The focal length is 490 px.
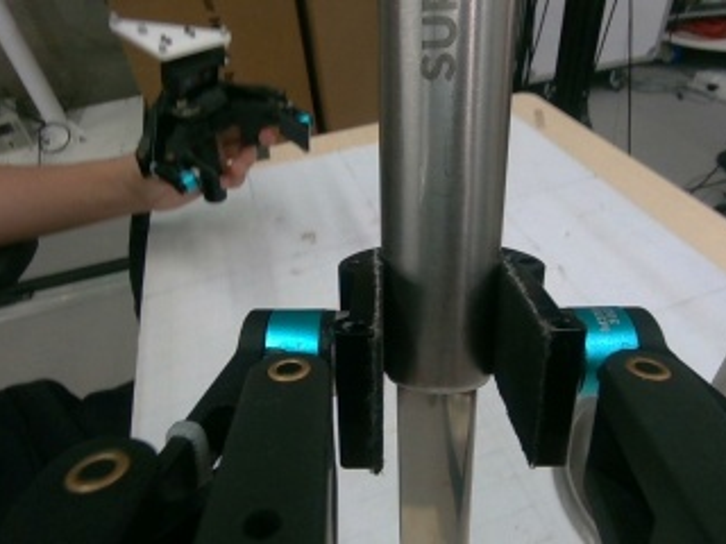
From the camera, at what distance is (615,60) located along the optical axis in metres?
2.32

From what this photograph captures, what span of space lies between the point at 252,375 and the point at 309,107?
215.7cm

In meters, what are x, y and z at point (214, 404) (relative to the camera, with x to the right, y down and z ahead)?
(-0.021, 0.019, 0.071)

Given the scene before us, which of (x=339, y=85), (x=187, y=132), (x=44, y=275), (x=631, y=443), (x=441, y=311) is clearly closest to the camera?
(x=631, y=443)

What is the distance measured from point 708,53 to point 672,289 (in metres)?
2.84

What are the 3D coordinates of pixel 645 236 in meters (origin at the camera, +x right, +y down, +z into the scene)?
(0.277, -0.035, 0.469)

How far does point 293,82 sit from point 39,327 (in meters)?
1.26

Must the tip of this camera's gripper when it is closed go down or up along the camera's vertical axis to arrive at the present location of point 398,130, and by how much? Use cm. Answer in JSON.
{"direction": "up", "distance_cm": 3.1}

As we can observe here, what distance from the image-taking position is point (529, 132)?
66.0 cm

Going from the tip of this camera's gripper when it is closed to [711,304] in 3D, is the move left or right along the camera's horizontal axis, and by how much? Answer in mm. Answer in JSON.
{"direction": "right", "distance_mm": 275}

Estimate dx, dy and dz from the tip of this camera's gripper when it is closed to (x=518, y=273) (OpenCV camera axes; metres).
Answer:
(0.015, -0.006, -0.021)

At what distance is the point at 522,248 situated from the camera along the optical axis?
0.47 m

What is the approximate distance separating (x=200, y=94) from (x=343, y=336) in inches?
16.21

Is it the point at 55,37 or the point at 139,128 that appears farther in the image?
the point at 55,37

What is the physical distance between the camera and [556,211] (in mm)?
515

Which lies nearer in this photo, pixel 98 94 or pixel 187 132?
pixel 187 132

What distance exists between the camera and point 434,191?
8.7cm

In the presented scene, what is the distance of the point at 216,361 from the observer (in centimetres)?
40.9

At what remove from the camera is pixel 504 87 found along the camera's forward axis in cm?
8.5

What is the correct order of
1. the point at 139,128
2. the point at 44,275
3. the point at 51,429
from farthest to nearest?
the point at 139,128 → the point at 44,275 → the point at 51,429

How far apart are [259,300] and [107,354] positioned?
3.660 feet

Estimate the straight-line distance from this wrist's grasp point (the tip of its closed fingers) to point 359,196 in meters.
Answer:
0.48

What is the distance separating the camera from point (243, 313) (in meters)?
0.45

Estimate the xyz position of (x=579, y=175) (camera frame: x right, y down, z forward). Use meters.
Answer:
(0.254, -0.113, 0.565)

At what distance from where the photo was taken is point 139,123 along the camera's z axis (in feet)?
7.56

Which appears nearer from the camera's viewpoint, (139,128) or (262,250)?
(262,250)

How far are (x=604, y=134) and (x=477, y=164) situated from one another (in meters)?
2.22
